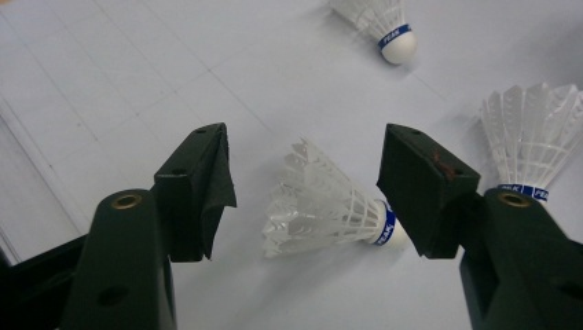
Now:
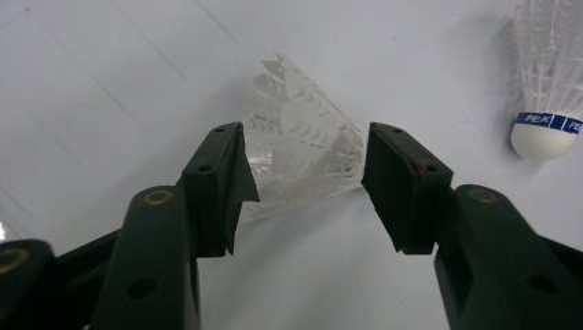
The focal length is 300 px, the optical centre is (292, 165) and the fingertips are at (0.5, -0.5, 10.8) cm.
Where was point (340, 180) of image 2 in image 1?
[351, 231]
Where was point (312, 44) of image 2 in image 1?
[328, 134]
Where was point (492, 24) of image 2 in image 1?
[467, 121]
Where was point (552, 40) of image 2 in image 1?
[506, 131]
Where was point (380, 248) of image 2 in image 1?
[389, 297]
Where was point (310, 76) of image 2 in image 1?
[324, 152]
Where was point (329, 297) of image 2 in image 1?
out of view
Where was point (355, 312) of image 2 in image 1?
out of view
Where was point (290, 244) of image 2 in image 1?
[307, 289]
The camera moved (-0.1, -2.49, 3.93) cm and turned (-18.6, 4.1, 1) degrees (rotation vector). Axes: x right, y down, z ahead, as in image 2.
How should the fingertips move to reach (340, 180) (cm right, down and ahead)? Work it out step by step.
Match in image 1: (351, 231)
Lens distortion: small
Corrected for the turn = (351, 231) rotated by (18.6, -4.1, -1) degrees = (328, 131)
Disparity in y = 131 − 180 = -49 px
Pixels from centre = 131 − 165 = -34 px
Depth = (focal length × move down − pixels from centre × move ahead) ÷ disparity = (300 × (-2.49) − (-34) × 3.93) ÷ (-49) = (-747 − (-133.62)) ÷ (-49) = -613.38 ÷ (-49) = 12.5 cm
Right of the camera = (x − centre x) × depth ÷ focal length = (340 − 292) × 12.5 ÷ 300 = 2.0 cm
Down from the camera = (y − centre y) × depth ÷ focal length = (180 − 165) × 12.5 ÷ 300 = 0.6 cm
From the fingertips = (right, down, depth) − fingertips = (2.0, 0.6, 12.5) − (0.5, -0.5, 10.8) = (1.5, 1.1, 1.7) cm
Would the fingertips close on that exact spot? maybe
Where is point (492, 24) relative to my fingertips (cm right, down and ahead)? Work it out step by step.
Match in image 1: (467, 121)
Lens distortion: small
Corrected for the turn = (467, 121) rotated by (18.6, -4.1, -1) degrees = (454, 13)
Disparity in x = 454 − 492 = -38 px
Pixels from centre = 454 − 292 = 162 px
Depth = (focal length × move right − pixels from centre × move ahead) ÷ disparity = (300 × (-0.1) − 162 × 3.93) ÷ (-38) = (-30 − 636.66) ÷ (-38) = -666.66 ÷ (-38) = 17.5 cm
Right of the camera ≈ 11.8 cm
Down from the camera ≈ -8.4 cm
From the fingertips = (right, down, depth) − fingertips = (11.8, -8.4, 17.5) − (0.5, -0.5, 10.8) = (11.3, -7.9, 6.7) cm
Would the fingertips close on that exact spot? no
